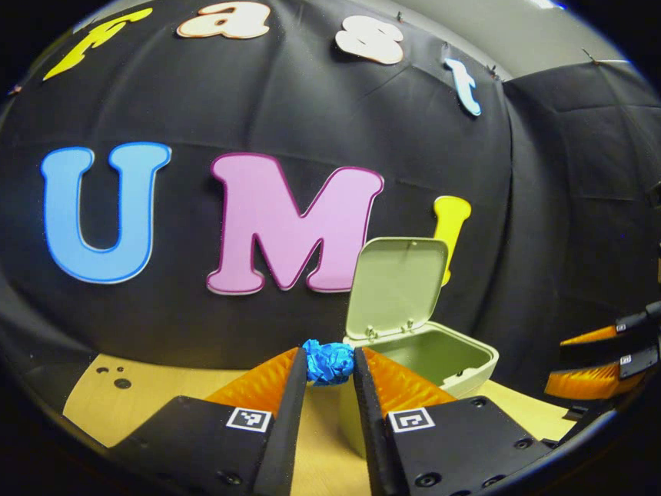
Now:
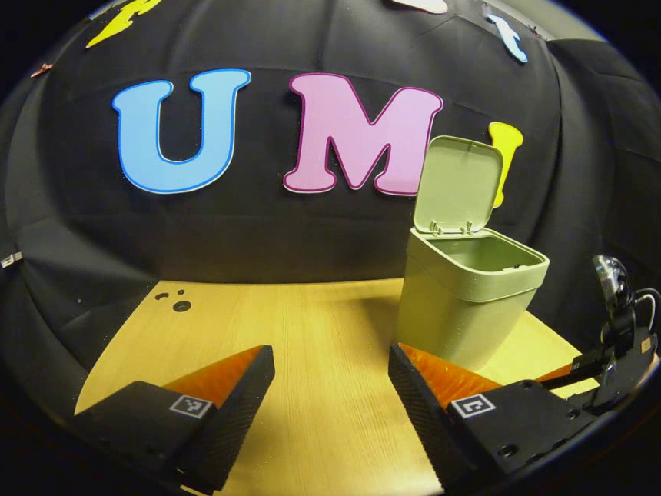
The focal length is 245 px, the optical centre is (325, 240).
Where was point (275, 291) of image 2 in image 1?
[210, 383]
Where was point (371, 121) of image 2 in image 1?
[301, 213]
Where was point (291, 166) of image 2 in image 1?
[214, 266]
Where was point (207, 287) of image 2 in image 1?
[145, 368]
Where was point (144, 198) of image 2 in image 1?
[72, 280]
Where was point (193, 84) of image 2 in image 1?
[112, 158]
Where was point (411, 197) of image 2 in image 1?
[347, 293]
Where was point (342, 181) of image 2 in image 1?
[270, 281]
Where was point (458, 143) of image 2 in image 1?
[396, 243]
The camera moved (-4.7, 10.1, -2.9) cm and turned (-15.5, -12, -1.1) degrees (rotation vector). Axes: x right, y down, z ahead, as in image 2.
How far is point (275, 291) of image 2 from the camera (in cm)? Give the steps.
Same point in image 1: (210, 383)
Lens distortion: too large to triangulate
Depth by eye ≈ 65.4 cm
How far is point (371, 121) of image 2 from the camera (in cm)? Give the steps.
Same point in image 1: (301, 213)
Lens distortion: too large to triangulate
Depth by eye ≈ 46.6 cm
